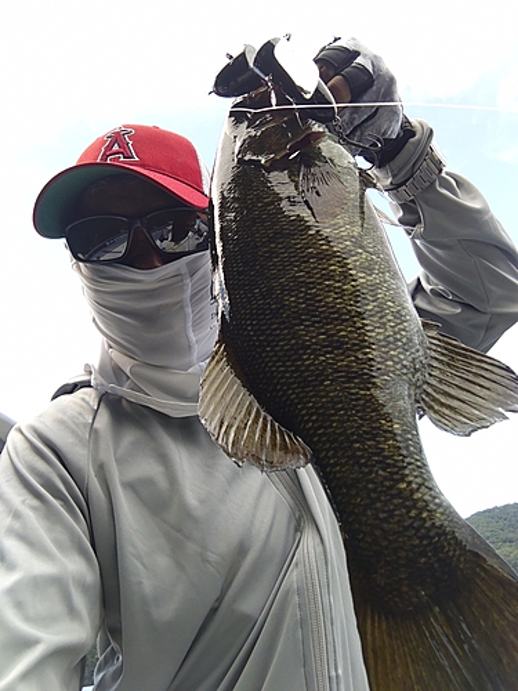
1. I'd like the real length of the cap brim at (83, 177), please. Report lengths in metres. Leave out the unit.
0.174
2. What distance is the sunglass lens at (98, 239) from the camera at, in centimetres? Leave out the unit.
75.6
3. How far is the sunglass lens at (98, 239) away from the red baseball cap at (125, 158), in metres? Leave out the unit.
0.098
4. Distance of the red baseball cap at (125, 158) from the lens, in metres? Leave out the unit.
0.791
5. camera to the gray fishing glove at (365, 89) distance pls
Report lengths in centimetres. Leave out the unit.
69.6
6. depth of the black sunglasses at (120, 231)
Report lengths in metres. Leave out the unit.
0.753
